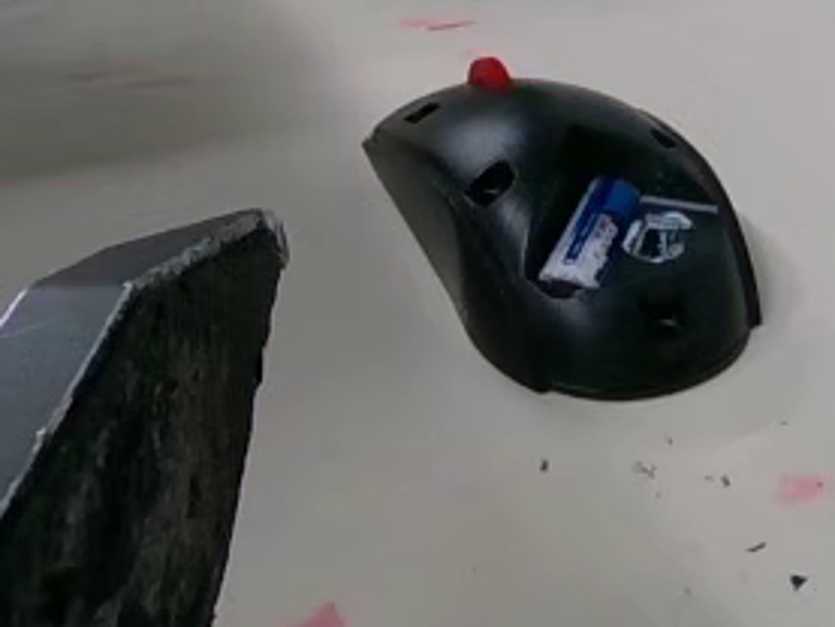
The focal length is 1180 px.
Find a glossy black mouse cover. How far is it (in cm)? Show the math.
Location: (498, 167)
Opposite edges: (453, 301), (704, 157)
Size in pixels = sqrt((704 - 453)^2 + (301 - 157)^2) = 289 px
Physical size: about 6.1 cm
Distance from the camera = focal length * physical size / size in pixels = 1180 * 6.1 / 289 = 24.9 cm
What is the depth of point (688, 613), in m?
0.180
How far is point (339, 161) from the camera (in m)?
0.300
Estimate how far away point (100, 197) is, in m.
0.283
